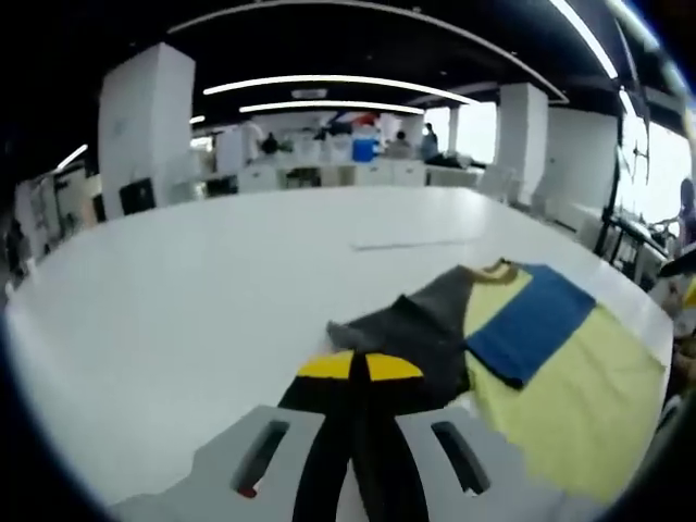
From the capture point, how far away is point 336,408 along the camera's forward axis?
2.61 inches

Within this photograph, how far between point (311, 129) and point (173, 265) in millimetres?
6884

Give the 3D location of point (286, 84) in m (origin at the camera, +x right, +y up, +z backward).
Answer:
(-1.720, 4.205, -4.329)

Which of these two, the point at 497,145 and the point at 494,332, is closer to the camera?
the point at 494,332

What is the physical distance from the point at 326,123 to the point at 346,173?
457.1 cm

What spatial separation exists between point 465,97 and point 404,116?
2.140 metres

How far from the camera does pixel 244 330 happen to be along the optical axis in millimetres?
230

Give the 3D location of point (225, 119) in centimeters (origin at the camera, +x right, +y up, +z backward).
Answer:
(-368.8, 384.4, -489.0)

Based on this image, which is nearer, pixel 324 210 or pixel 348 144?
pixel 324 210

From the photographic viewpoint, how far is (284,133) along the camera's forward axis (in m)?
5.902

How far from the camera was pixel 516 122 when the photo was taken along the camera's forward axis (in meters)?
3.005

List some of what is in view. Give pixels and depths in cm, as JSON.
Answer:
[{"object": "blue panel", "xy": [533, 321], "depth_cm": 23.1}, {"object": "grey sleeve", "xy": [419, 321], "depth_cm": 25.0}]

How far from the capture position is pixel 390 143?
14.527 ft

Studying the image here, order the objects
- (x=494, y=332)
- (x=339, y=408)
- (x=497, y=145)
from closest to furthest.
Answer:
(x=339, y=408) < (x=494, y=332) < (x=497, y=145)

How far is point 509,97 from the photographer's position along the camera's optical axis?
2927 mm

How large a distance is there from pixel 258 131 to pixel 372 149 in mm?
2609

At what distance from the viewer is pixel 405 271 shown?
14.04 inches

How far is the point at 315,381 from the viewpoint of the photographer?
0.082 meters
